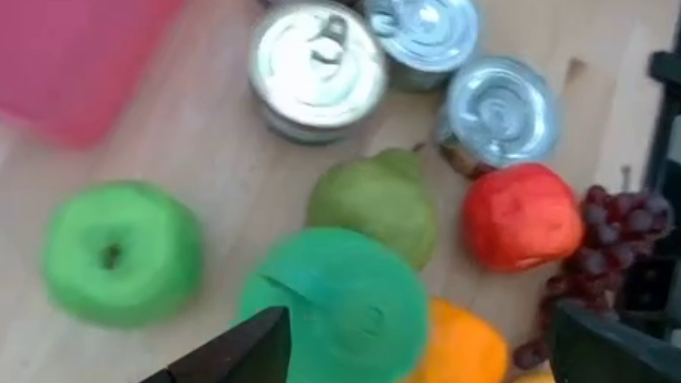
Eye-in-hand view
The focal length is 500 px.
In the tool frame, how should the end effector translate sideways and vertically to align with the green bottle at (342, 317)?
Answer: 0.020m to the left and 0.029m down
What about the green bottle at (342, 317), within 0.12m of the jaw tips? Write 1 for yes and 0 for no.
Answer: 1
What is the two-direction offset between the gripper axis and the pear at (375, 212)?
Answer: 0.008m to the left and 0.024m down
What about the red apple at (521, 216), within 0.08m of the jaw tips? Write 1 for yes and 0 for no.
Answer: 0
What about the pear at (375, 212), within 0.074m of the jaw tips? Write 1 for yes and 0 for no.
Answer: 0
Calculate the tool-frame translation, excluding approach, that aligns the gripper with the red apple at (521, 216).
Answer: 0.078m to the right and 0.035m down
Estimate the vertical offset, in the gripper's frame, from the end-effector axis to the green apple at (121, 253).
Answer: 0.032m down
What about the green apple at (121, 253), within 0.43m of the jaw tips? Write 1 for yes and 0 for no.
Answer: 1
